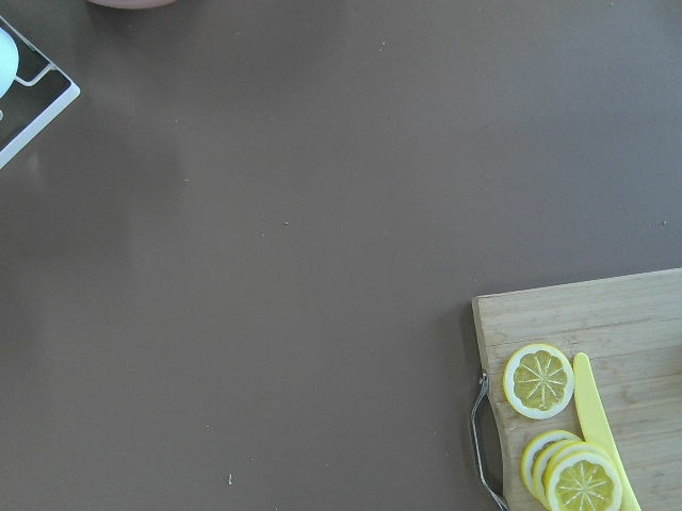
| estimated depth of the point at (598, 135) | 45cm |
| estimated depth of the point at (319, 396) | 40cm |
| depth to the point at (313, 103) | 43cm |
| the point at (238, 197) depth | 41cm |
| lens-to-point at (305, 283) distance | 41cm |
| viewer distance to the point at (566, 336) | 40cm |
